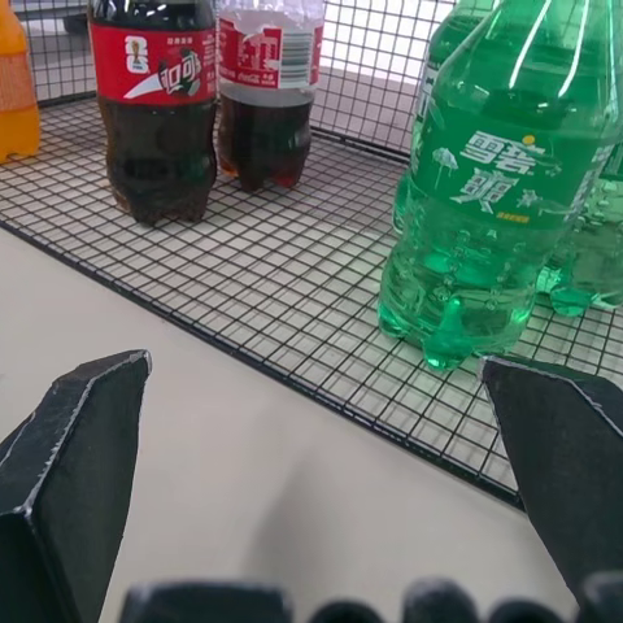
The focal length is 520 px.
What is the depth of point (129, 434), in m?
0.09
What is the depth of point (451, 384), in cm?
21.1
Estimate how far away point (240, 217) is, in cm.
31.9
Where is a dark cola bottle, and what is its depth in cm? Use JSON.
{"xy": [155, 48], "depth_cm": 24.2}
